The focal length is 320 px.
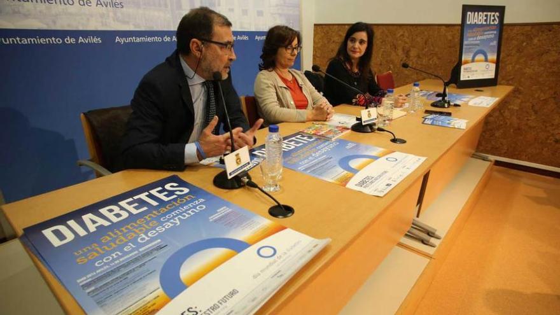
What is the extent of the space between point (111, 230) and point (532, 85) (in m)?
3.57

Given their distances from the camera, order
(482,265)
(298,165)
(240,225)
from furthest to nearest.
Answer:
1. (482,265)
2. (298,165)
3. (240,225)

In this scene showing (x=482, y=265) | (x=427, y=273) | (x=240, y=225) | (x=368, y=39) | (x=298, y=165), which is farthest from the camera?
(x=368, y=39)

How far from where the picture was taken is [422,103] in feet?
7.54

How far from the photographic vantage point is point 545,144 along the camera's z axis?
2992 mm

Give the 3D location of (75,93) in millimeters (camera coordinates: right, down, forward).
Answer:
(-1386, -431, 2156)

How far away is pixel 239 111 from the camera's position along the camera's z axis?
67.8 inches

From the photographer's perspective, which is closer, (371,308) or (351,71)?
(371,308)

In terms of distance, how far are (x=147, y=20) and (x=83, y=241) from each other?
7.01 feet

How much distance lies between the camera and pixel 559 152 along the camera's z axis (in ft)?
9.66

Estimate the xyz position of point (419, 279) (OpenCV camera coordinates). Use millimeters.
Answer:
(648, 567, 1476)

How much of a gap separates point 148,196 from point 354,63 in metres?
2.10

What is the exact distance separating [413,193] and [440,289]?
0.71m

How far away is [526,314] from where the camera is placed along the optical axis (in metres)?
1.54

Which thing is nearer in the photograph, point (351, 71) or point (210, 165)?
point (210, 165)

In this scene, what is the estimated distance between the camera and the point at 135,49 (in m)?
2.41

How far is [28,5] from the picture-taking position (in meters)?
1.86

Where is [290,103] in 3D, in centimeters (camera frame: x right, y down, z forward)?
(7, -35, 205)

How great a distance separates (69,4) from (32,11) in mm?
221

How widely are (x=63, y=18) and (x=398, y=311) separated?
2488mm

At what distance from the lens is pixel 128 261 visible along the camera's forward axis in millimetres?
698

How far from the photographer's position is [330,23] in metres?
3.98

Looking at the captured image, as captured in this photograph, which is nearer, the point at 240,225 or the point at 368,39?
the point at 240,225
